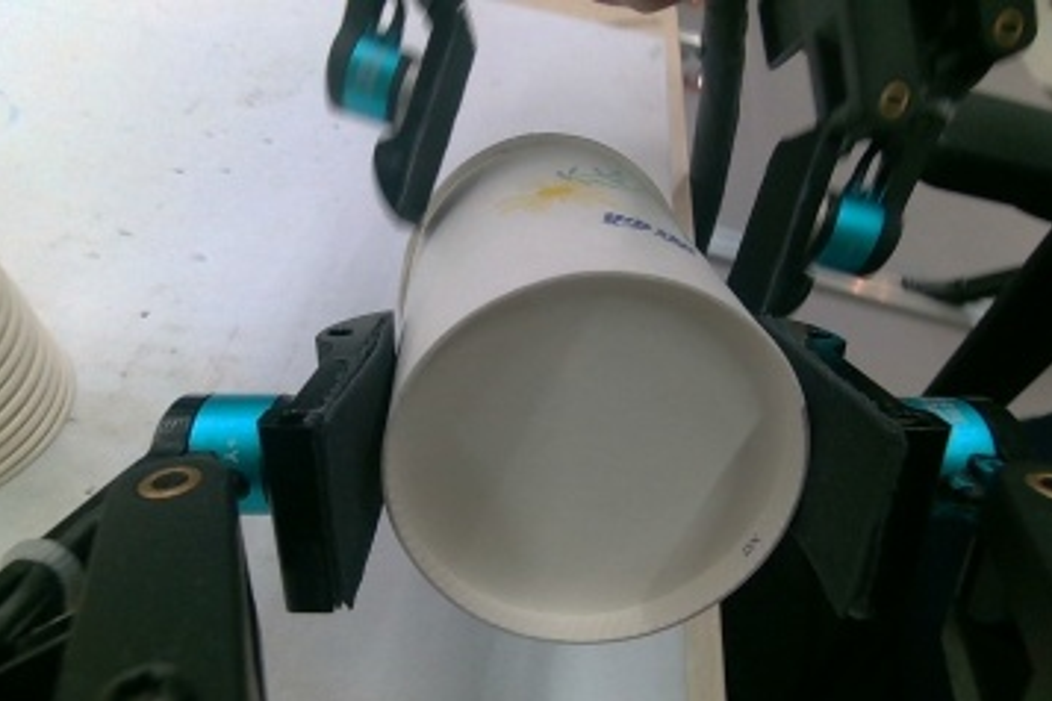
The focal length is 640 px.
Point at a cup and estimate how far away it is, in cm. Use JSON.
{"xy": [596, 449], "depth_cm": 8.3}
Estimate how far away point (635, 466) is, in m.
0.084
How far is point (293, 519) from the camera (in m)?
0.075
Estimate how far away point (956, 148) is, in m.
0.305
